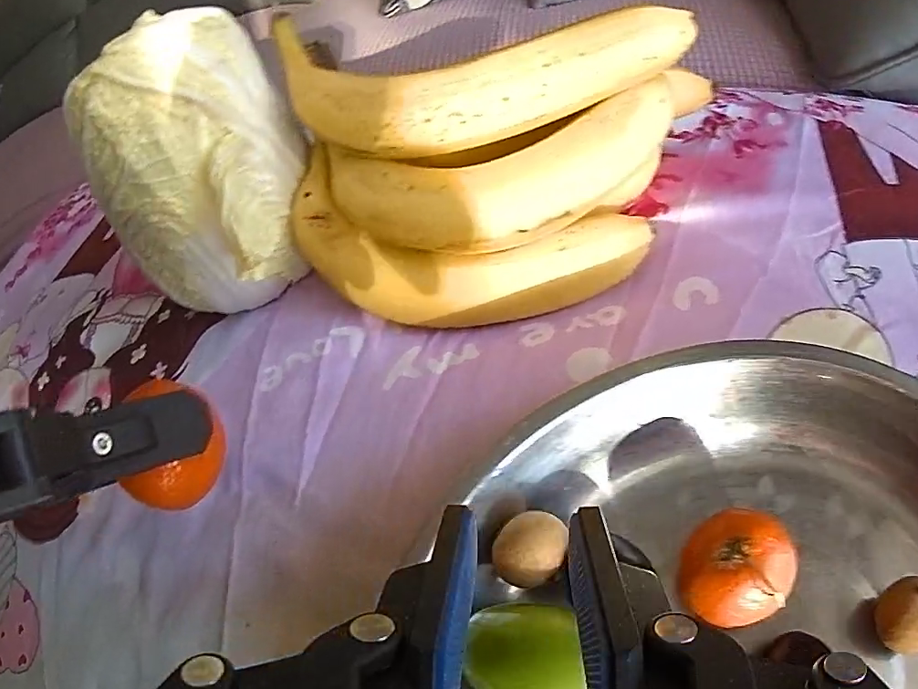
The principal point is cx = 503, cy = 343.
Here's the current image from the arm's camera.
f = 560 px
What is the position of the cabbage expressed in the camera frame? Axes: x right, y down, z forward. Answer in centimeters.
(-13.2, -9.6, 17.9)
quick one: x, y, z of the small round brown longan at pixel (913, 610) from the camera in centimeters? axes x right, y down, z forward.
(12.3, 7.3, 13.0)
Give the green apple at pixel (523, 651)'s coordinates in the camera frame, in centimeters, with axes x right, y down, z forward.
(0.2, 7.9, 14.6)
